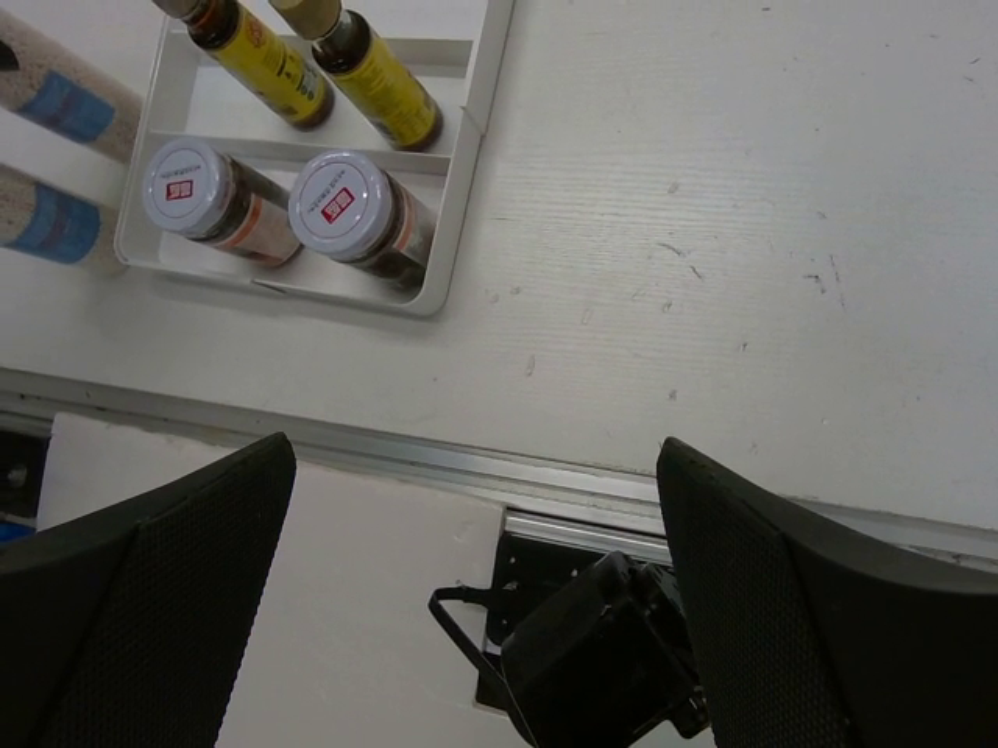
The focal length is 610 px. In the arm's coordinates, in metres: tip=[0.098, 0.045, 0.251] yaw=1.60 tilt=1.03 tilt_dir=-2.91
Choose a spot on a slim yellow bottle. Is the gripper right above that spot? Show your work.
Slim yellow bottle: pixel (286, 81)
Where the gripper would land: (612, 450)
Error right in the picture ≈ -0.210 m
Error up in the picture ≈ 0.247 m
Picture right, in the arm's axes = (cos(yaw), sin(yaw)) = (cos(1.60), sin(1.60)) = (-0.029, 1.000)
Picture up, in the arm's axes = (-sin(yaw), cos(yaw)) = (-1.000, -0.029)
Move = error right × picture right + error up × picture up = -0.210 × (-0.029, 1.000) + 0.247 × (-1.000, -0.029) = (-0.241, -0.217) m
New position = tip + move = (0.098, 0.045) + (-0.241, -0.217) = (-0.143, -0.172) m
Distance to move = √((-0.241)² + (-0.217)²) = 0.324 m
Lined up (within 0.02 m)? 0.324 ≥ 0.02, so no
